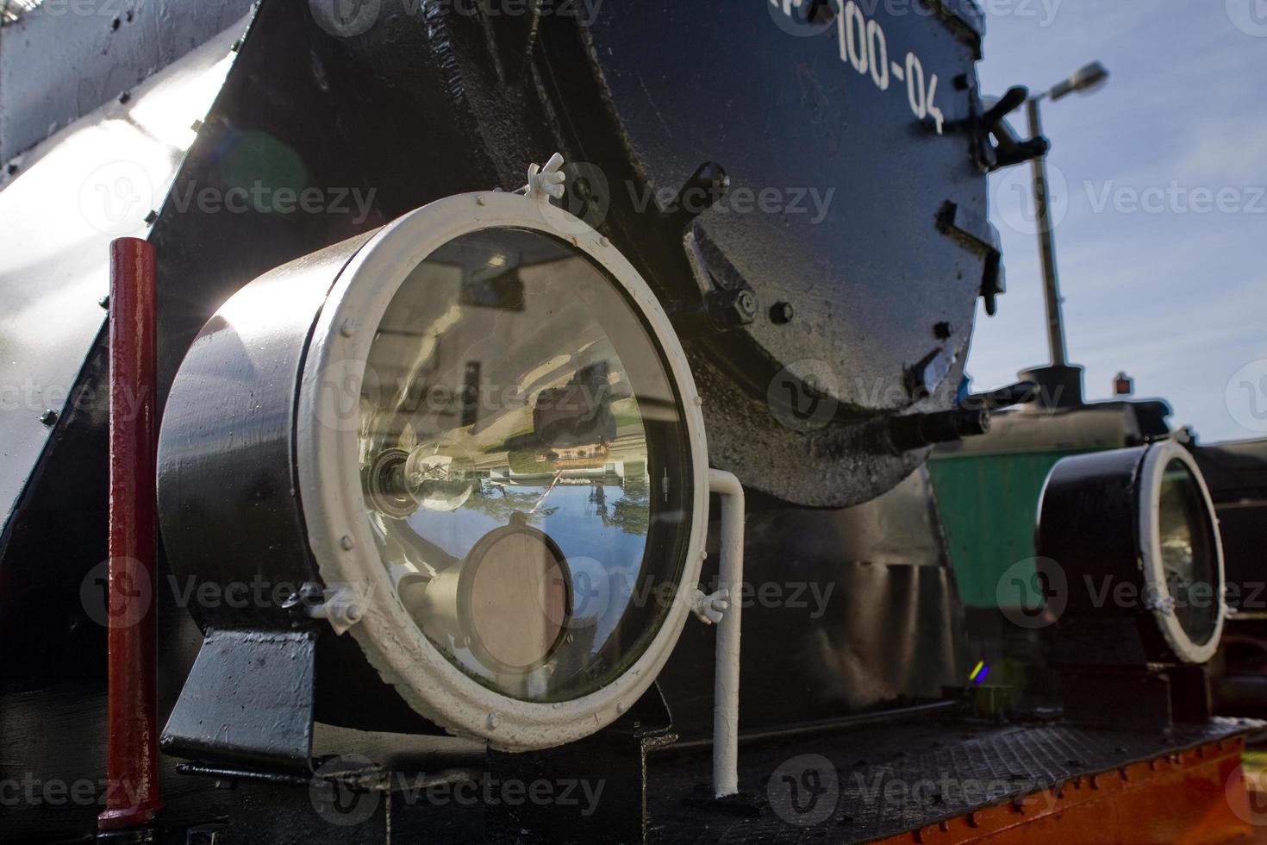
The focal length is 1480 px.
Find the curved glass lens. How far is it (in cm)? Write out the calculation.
Location: (526, 465)
Endpoints: (488, 229), (564, 697)
Apparent span = sqrt((564 - 488)^2 + (697 - 229)^2) = 474 px
Physical span ≈ 42.4 cm
Distance = focal length * physical span / apparent span = 1480 * 42.4 / 474 = 132.4 cm
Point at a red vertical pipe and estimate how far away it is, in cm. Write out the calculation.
Location: (134, 537)
Endpoints: (128, 826), (134, 238)
Apparent span = sqrt((134 - 128)^2 + (826 - 238)^2) = 588 px
Physical span ≈ 49.0 cm
Distance = focal length * physical span / apparent span = 1480 * 49.0 / 588 = 123.3 cm
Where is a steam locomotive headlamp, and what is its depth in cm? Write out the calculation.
Location: (452, 463)
Endpoints: (224, 307), (681, 622)
Apparent span = sqrt((681 - 224)^2 + (622 - 307)^2) = 555 px
Physical span ≈ 46.8 cm
Distance = focal length * physical span / apparent span = 1480 * 46.8 / 555 = 124.8 cm
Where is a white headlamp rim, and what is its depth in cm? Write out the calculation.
Location: (345, 484)
Endpoints: (425, 207), (501, 747)
Apparent span = sqrt((501 - 425)^2 + (747 - 207)^2) = 545 px
Physical span ≈ 40.3 cm
Distance = focal length * physical span / apparent span = 1480 * 40.3 / 545 = 109.4 cm
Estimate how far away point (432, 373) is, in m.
1.303
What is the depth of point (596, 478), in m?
1.375
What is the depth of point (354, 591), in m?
1.044
